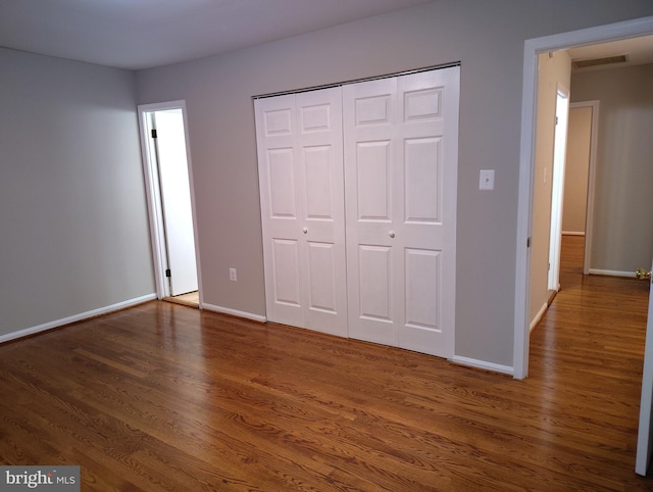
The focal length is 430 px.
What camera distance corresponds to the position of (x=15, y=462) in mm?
2072

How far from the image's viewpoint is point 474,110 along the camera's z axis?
266cm

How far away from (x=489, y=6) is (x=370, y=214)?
4.88 ft

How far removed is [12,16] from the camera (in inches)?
106

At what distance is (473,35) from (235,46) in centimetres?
190

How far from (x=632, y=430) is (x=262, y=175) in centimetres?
301

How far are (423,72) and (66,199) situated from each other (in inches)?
128

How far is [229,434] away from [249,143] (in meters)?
2.38

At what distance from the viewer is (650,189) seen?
16.0ft

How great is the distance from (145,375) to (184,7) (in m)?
2.41

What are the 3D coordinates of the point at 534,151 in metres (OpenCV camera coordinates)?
(1.22, -0.56, 2.53)

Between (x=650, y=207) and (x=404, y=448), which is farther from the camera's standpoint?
(x=650, y=207)

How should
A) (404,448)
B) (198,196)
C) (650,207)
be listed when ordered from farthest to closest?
(650,207) → (198,196) → (404,448)

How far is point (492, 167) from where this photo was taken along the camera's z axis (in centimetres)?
265

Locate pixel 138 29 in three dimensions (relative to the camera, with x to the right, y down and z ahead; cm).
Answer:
(-131, -151, 299)

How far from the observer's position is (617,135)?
4.97m

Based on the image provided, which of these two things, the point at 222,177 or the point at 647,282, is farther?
the point at 647,282

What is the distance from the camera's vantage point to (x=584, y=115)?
24.5 feet

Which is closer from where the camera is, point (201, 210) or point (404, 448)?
point (404, 448)

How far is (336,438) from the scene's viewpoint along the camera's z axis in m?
2.20

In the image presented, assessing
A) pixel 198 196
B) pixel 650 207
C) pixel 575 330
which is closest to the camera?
pixel 575 330

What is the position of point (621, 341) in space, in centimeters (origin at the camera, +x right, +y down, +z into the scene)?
(224, 72, 326)

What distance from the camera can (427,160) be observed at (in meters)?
2.89
